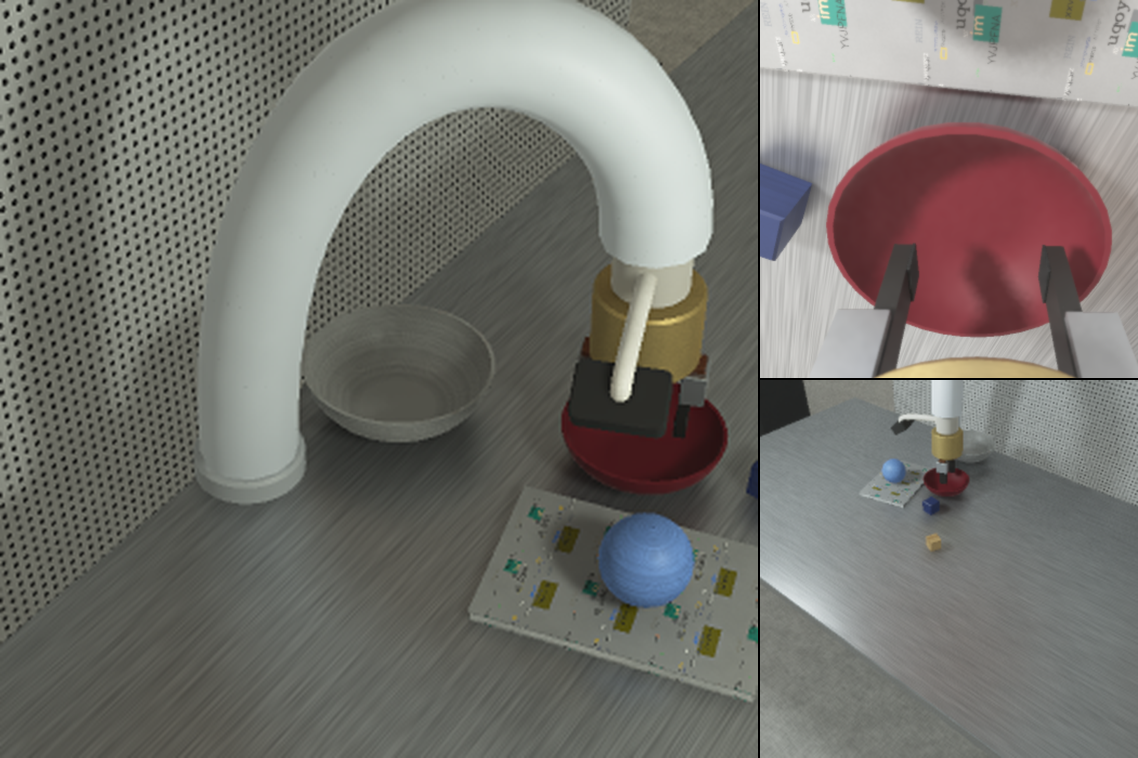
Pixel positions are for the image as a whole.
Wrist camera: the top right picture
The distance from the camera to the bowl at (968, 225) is 20.1 centimetres.
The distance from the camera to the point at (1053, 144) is 17.1 centimetres.
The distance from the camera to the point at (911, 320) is 20.3 centimetres.
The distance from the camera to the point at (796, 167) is 19.7 centimetres.
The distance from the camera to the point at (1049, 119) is 16.4 centimetres.
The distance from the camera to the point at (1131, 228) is 19.4 centimetres.
